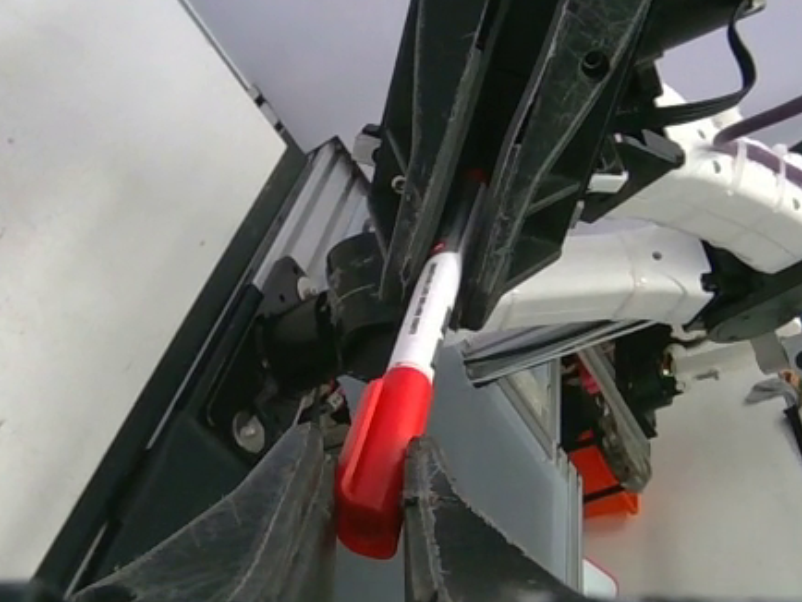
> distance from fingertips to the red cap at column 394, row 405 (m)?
0.010 metres
